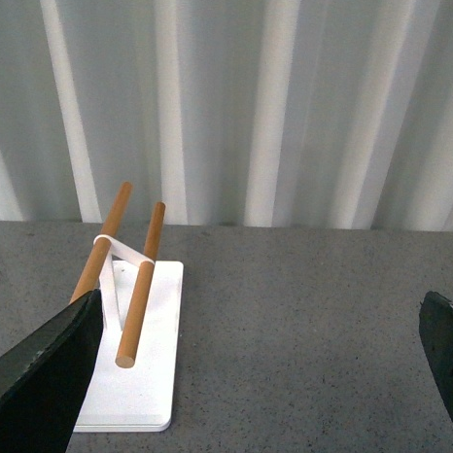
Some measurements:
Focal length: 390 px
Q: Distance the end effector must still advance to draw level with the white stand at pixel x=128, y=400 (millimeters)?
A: 164 millimetres ahead.
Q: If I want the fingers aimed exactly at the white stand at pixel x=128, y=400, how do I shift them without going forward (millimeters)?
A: Adjust 100 millimetres to the left and 267 millimetres down.
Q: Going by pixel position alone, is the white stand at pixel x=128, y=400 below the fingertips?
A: Yes.
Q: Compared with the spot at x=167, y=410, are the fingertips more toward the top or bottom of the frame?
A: The fingertips are closer to the top edge than the spot at x=167, y=410.
